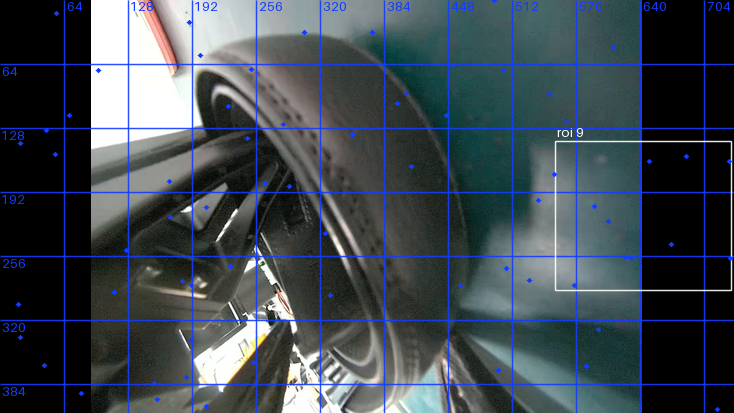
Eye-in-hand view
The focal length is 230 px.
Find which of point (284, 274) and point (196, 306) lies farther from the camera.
point (284, 274)
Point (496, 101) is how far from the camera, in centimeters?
~5.3 centimeters
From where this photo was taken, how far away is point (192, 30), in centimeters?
~19.0 centimeters
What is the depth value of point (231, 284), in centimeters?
~9.5 centimeters
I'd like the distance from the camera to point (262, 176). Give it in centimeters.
~9.4 centimeters
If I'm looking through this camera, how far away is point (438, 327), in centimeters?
~6.4 centimeters
